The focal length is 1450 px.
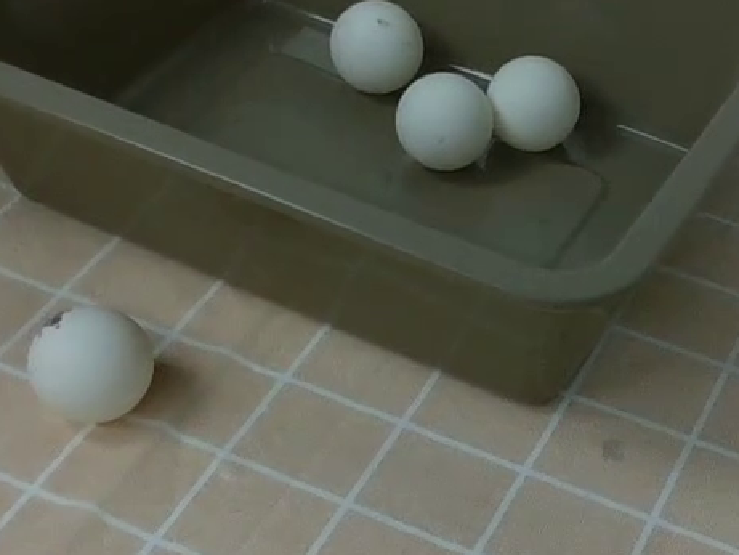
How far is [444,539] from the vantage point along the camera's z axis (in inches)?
19.25

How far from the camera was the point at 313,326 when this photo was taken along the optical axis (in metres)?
0.564

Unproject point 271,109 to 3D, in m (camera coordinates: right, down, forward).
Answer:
(-0.042, -0.074, 0.655)

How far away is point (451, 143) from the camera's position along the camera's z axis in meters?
0.594

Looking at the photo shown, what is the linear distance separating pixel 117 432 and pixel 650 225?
8.01 inches

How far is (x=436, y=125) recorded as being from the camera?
1.944 ft

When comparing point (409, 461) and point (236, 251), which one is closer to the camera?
point (409, 461)

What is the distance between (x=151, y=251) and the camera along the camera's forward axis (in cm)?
59.8

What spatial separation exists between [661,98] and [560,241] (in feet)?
0.294

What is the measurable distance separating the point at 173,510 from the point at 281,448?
0.043m

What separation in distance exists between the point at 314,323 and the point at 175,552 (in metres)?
0.113

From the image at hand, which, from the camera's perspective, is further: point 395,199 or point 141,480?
point 395,199

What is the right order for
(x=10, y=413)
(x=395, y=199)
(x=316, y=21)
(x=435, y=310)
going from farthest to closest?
(x=316, y=21) > (x=395, y=199) > (x=10, y=413) > (x=435, y=310)

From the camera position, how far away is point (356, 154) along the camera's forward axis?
0.630 meters

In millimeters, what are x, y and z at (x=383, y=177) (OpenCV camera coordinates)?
(6, -42, 619)

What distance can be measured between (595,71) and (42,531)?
30.3 centimetres

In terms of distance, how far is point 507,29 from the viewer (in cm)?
65.0

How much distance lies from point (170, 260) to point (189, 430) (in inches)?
3.53

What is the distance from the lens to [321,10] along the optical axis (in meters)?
0.699

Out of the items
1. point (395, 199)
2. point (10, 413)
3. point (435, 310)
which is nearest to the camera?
point (435, 310)

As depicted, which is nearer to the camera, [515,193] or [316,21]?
[515,193]

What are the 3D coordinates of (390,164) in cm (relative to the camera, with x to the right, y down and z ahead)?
(0.9, -4.8, 62.4)

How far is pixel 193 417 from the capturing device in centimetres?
53.3
